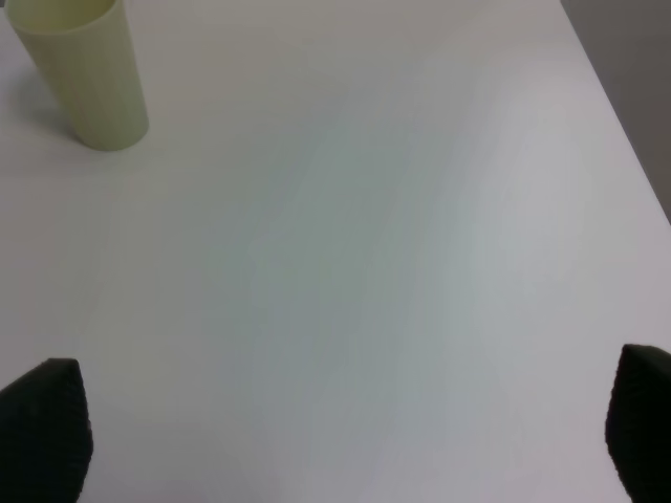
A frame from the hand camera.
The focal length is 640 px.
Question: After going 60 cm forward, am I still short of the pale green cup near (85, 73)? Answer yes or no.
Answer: No.

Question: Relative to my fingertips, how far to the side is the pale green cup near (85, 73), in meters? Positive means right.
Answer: -0.134

